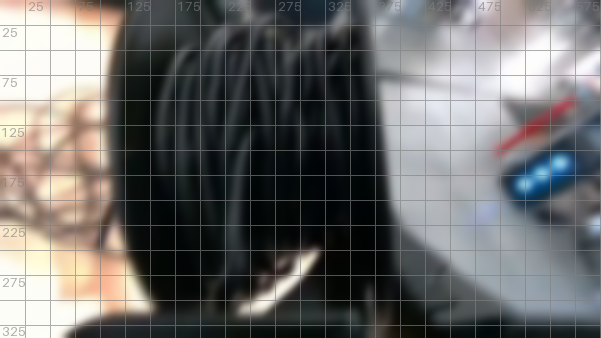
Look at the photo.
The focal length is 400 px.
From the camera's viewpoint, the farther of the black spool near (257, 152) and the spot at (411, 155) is the spot at (411, 155).
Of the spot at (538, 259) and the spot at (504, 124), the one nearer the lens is the spot at (538, 259).
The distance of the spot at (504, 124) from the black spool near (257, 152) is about 334 centimetres.
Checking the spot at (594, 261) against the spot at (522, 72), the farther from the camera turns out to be the spot at (522, 72).
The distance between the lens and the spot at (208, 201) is 9 centimetres.
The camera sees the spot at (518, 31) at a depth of 476 centimetres.
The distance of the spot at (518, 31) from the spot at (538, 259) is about 372 centimetres.
